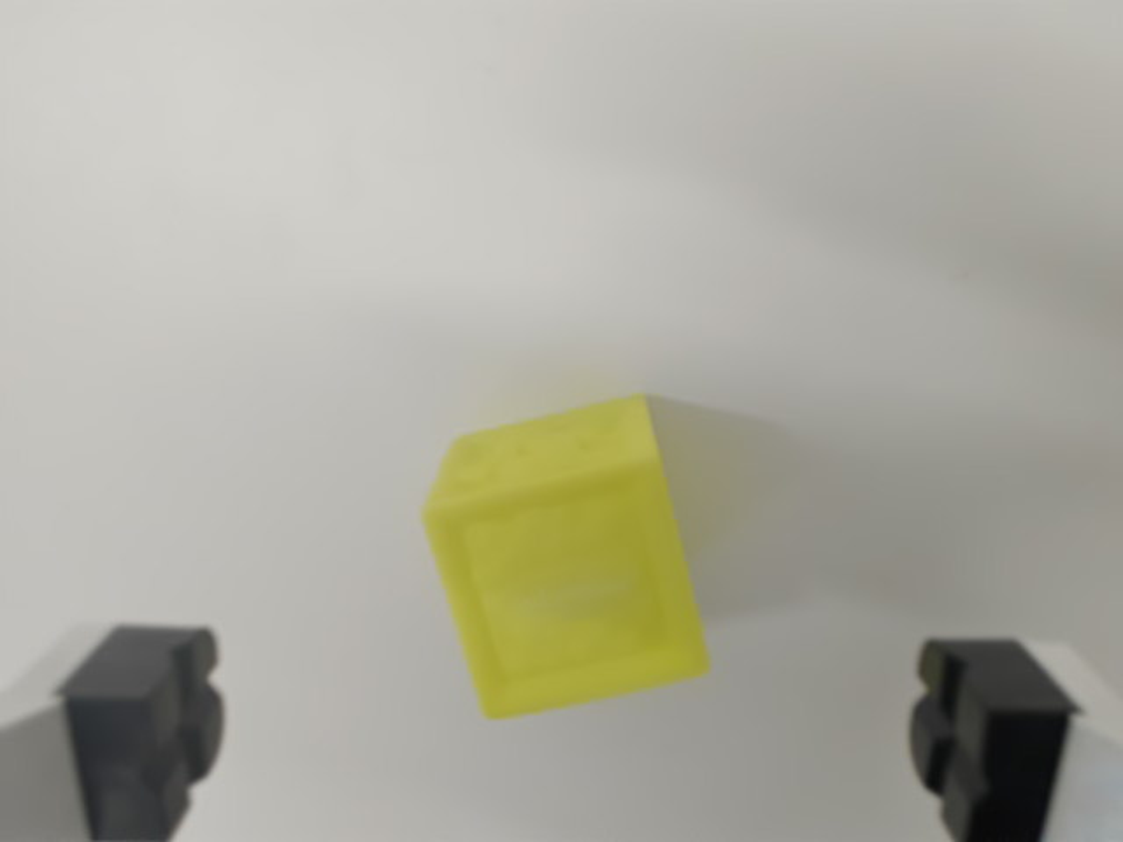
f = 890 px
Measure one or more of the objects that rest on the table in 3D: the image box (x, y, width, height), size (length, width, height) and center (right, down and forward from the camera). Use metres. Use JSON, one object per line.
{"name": "yellow cube", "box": [425, 396, 282, 321], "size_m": [0.056, 0.052, 0.052], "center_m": [0.002, 0.029, 0.218]}

